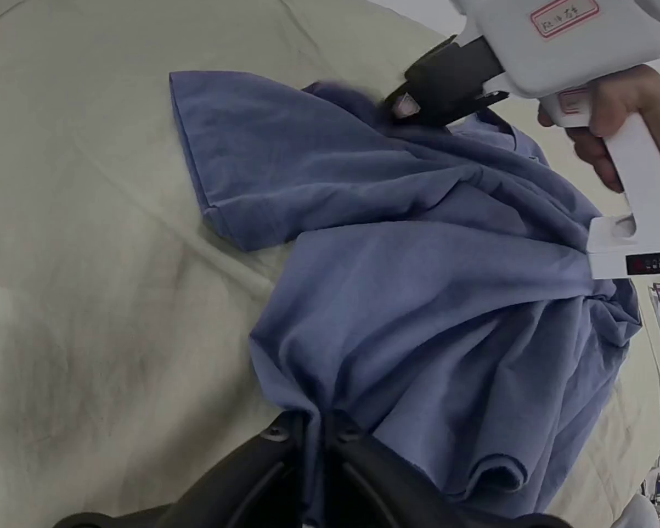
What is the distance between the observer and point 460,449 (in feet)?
0.39

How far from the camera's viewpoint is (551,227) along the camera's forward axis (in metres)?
0.19

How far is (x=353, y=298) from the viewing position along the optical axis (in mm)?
129

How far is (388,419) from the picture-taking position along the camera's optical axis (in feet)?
0.38

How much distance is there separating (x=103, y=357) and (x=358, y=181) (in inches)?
5.87

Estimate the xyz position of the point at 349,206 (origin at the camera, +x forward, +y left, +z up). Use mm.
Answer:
(154, -10, 29)

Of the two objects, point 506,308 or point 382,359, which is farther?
point 506,308

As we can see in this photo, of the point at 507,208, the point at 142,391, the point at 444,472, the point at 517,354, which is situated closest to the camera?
the point at 142,391

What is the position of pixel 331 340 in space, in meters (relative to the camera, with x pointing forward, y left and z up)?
(0.119, -0.001, -0.030)

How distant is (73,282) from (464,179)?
0.704 feet

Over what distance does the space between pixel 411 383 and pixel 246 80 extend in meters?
0.21

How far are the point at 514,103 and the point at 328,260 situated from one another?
2.082 ft

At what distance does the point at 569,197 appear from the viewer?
0.23m

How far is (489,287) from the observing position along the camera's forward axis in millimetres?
152

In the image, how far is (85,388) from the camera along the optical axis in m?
0.08

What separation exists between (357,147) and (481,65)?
10.3 centimetres

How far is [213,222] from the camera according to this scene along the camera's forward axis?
0.437 ft

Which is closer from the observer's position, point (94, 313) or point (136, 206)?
point (94, 313)

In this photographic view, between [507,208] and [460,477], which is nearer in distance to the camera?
[460,477]

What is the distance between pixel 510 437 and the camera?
10.6 cm

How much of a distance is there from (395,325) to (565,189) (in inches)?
8.89

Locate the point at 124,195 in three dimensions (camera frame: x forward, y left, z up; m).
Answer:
(0.124, 0.096, 0.034)

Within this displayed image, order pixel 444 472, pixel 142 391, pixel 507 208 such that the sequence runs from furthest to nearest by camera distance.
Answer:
pixel 507 208
pixel 444 472
pixel 142 391
